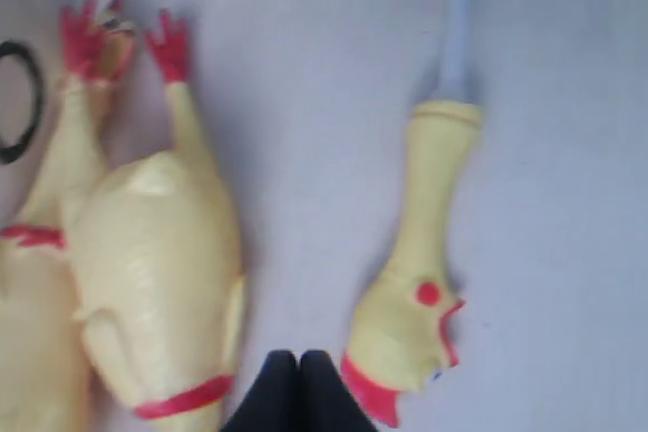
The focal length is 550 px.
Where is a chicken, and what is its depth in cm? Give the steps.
Pixel: (151, 223)
Edges: (69, 249), (236, 221)
Size in the image = √((236 - 69)² + (249 - 221)²) = 169 px
Physical size ≈ 8.2 cm
Distance from the camera = focal length · physical size / size in the image = 550 · 8.2 / 169 = 26.7 cm
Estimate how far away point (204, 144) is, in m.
0.317
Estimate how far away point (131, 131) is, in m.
0.351
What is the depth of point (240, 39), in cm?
35.1
